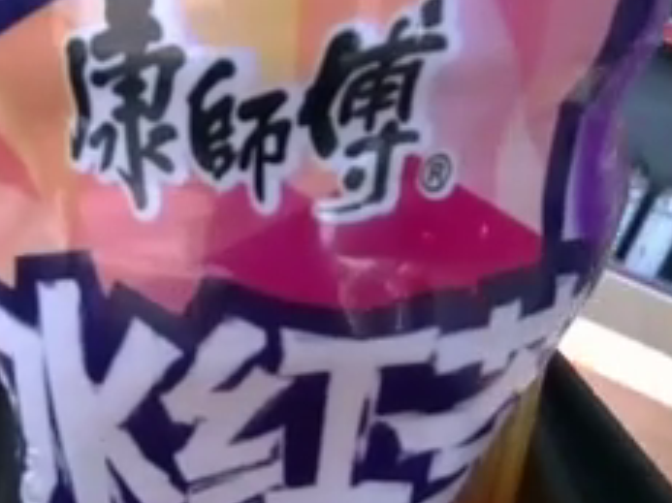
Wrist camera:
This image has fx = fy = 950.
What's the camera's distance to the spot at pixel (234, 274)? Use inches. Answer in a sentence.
The camera sees the spot at pixel (234, 274) at a depth of 2.6 inches.
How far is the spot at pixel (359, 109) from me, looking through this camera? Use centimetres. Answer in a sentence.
The distance from the camera to the spot at pixel (359, 109) is 6.4 centimetres.
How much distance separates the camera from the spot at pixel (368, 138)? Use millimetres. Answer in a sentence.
The spot at pixel (368, 138) sits 64 millimetres from the camera.
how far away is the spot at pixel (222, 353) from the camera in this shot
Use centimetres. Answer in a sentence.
The z-distance from the camera to the spot at pixel (222, 353) is 6.7 centimetres.
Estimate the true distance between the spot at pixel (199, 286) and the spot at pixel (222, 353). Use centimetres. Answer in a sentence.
As the crow flies, the spot at pixel (199, 286) to the spot at pixel (222, 353) is 0.5 centimetres.
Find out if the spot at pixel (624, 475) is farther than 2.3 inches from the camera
Yes
